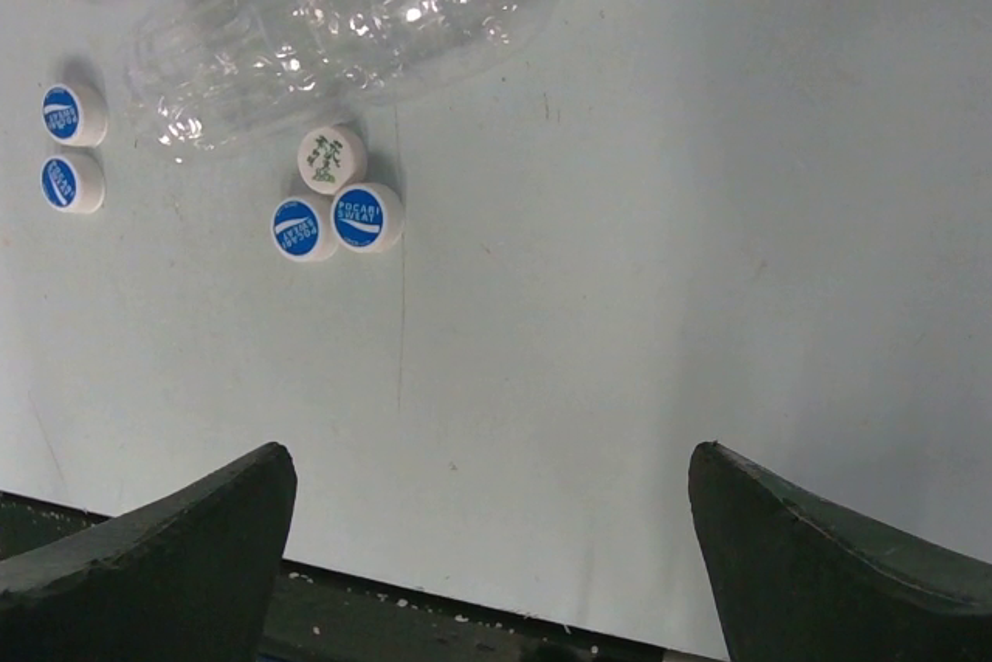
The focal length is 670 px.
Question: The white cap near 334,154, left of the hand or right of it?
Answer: left

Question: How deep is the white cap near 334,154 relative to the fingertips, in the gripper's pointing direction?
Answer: about 17.7 centimetres

